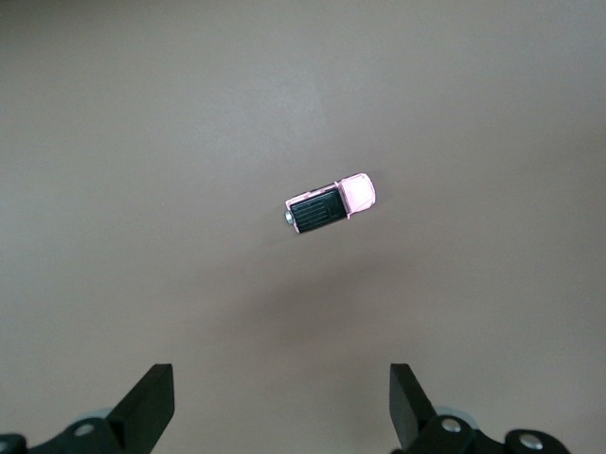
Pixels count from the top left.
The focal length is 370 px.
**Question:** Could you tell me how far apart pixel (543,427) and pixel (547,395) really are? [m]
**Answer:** 0.059

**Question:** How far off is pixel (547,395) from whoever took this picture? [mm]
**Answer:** 613

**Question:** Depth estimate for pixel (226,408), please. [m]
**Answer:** 0.603

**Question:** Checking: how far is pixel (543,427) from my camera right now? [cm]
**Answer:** 62.3

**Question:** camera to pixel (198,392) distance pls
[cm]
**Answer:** 59.7

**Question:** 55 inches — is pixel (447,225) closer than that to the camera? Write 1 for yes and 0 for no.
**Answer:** 1

